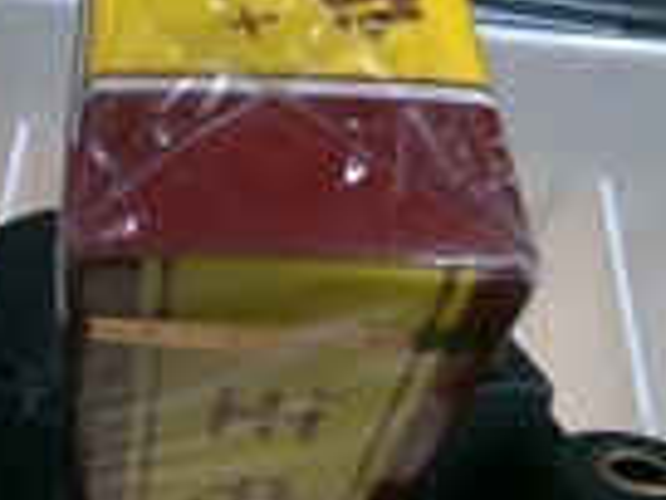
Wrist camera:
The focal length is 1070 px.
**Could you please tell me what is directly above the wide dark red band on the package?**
A yellow area with dark markings is above the dark red band, with a thin pale line between them.

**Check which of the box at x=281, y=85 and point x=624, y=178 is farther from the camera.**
Point x=624, y=178.

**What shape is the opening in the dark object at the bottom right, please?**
The opening looks round, appearing as an oval from this angle.

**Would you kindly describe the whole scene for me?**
A package in shiny clear wrapping fills much of the view, in yellow and dark red with dark printed characters. Dark objects are partly visible behind it on both sides, and the background is a pale surface with white lines. The picture is rather blurry.

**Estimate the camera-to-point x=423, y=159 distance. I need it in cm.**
5.9 centimeters.

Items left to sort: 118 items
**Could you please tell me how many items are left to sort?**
There are 118 items left to sort.

